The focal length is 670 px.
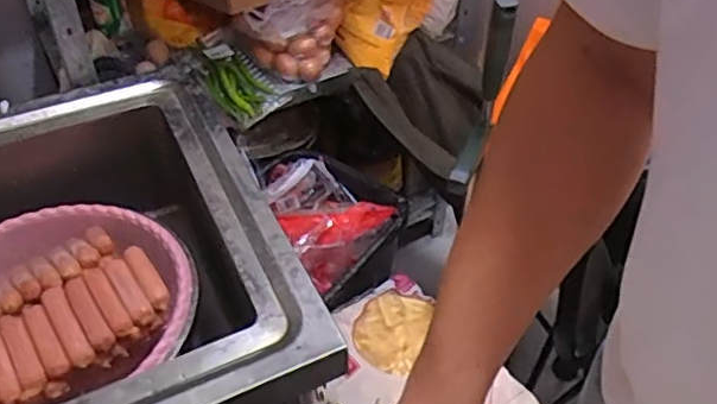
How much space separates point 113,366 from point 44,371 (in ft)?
0.246

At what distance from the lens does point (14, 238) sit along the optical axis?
964mm

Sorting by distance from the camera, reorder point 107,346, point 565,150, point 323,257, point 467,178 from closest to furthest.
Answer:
point 565,150 → point 107,346 → point 467,178 → point 323,257

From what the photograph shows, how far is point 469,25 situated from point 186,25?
58.7 cm

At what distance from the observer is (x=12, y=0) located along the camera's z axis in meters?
1.505

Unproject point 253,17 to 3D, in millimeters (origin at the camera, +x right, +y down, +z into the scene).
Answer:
(-181, -319, 1153)

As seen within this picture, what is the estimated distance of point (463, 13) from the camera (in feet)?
4.575

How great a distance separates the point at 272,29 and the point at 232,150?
1.199 ft

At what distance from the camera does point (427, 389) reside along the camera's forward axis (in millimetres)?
417

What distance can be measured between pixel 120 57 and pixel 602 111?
106.3 centimetres

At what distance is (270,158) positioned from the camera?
1328 millimetres

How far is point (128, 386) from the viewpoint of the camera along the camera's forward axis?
69.3cm

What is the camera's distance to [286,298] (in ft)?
2.452

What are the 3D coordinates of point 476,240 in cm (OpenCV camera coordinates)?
(7.3, 2.3, 41.4)

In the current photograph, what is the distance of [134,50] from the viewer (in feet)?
4.186

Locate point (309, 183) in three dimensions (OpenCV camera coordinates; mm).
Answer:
(-91, -35, 1257)

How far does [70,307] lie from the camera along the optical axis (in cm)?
84.8

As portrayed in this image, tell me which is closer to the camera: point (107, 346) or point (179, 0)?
point (107, 346)

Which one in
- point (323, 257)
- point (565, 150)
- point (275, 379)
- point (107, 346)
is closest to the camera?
point (565, 150)

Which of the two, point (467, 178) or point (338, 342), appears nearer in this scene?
point (338, 342)

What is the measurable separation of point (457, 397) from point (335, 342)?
321mm

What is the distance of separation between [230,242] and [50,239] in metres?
0.319

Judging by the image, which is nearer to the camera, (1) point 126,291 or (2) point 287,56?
(1) point 126,291
